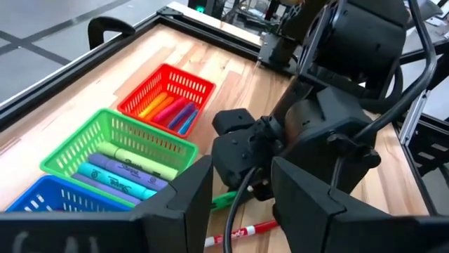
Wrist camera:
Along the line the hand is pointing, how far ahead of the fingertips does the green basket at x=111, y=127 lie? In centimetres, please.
21.8 centimetres
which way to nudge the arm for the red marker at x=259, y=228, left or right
right
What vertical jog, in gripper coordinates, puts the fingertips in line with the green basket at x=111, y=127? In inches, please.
2.3 inches down
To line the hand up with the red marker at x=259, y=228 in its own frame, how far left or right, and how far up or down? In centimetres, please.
3.8 centimetres right, 18.9 centimetres down
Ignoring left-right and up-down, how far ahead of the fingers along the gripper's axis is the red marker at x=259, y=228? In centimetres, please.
15.9 centimetres
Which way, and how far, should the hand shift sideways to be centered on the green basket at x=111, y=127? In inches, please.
7.1 inches left
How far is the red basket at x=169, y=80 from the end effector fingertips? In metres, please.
0.374 metres
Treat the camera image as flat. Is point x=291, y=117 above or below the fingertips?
above
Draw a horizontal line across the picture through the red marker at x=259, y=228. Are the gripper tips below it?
no
